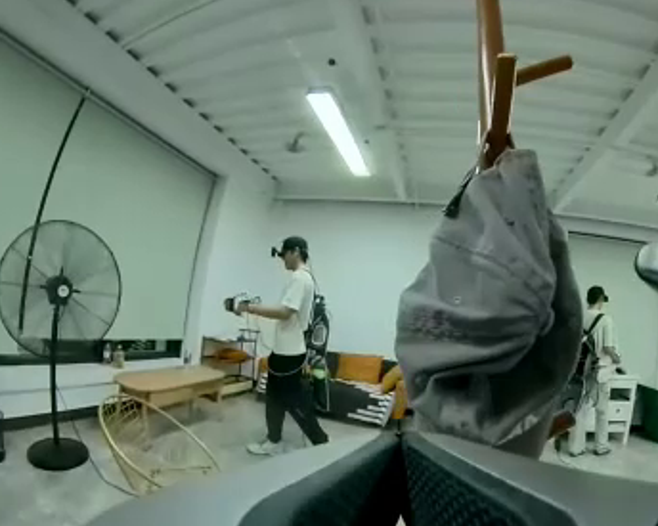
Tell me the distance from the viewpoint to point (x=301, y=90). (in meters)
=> Roughly 2.88 m.
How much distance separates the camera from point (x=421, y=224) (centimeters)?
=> Roughly 433 cm.
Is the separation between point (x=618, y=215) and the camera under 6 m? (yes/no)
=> Yes.
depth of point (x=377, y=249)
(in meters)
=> Roughly 4.51 m.
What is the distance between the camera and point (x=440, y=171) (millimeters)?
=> Roughly 3818 mm.
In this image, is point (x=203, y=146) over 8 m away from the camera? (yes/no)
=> No.
